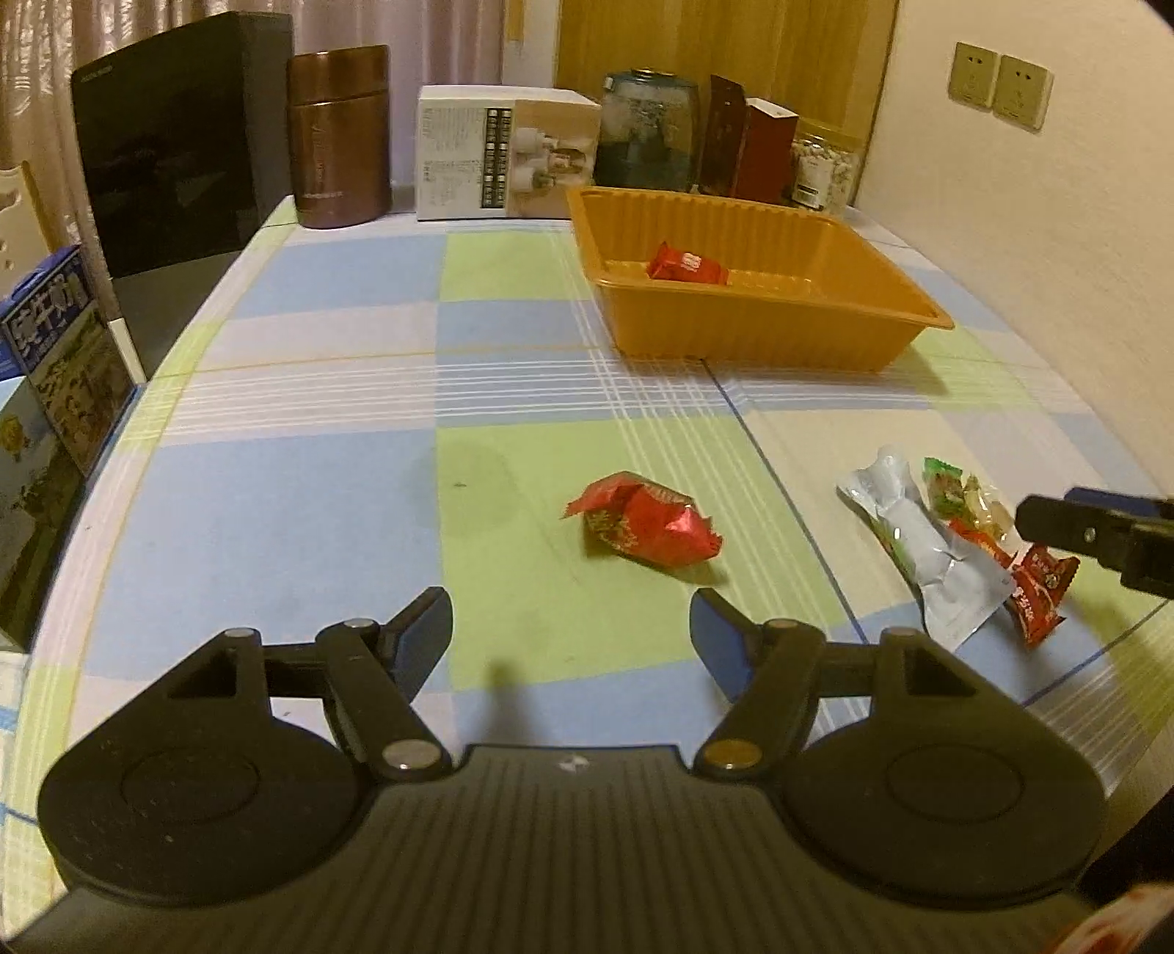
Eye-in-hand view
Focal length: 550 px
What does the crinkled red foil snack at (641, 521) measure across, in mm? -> 35 millimeters
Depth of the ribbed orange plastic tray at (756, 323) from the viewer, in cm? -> 33.0 centimeters
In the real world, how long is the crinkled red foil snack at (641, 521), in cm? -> 6.2 centimeters
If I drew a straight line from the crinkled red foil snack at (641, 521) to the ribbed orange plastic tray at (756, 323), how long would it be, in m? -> 0.179 meters
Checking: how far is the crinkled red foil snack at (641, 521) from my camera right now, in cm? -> 22.4 centimeters
